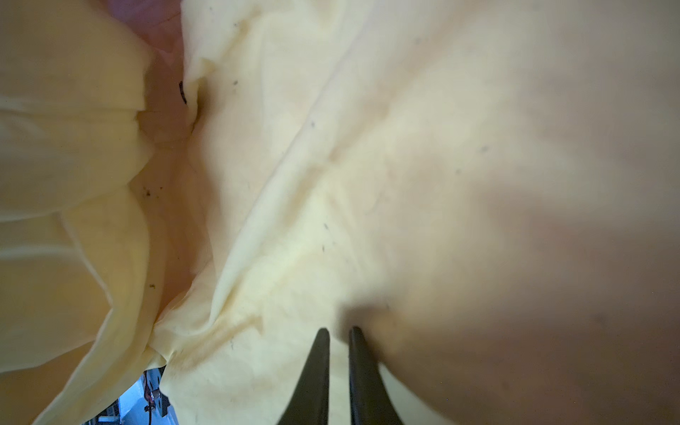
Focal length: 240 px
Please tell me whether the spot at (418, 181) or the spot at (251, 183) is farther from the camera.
spot at (251, 183)
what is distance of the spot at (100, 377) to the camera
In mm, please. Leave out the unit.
126
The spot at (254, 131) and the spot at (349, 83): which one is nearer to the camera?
spot at (349, 83)
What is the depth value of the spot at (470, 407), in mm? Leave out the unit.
72
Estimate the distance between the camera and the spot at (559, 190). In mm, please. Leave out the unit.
54
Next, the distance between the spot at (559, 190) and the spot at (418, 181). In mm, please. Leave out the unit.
32
